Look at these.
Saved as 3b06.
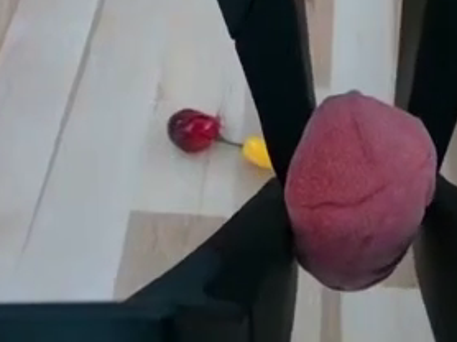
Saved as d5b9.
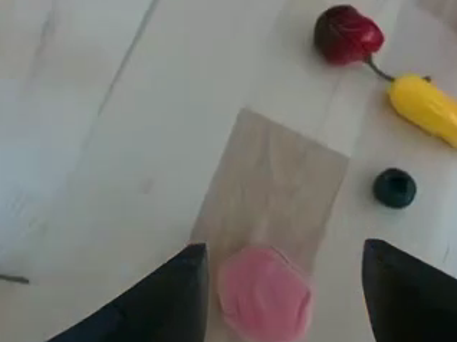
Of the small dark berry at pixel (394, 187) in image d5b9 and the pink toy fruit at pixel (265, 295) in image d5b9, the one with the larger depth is the small dark berry.
